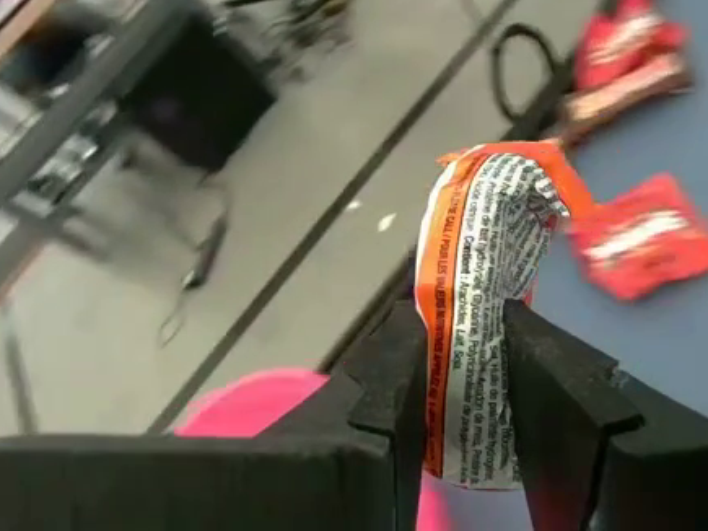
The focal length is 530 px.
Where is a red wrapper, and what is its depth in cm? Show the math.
Position in the image: (648, 245)
Opposite edges: (589, 276), (698, 215)
Size in pixels = √((698 - 589)² + (276 - 215)²) = 125 px
Actual size ≈ 7.9 cm
Distance from the camera = focal length × actual size / size in pixels = 530 × 7.9 / 125 = 33.5 cm
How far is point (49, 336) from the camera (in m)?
2.255
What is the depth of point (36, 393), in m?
2.081
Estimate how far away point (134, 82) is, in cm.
201.7
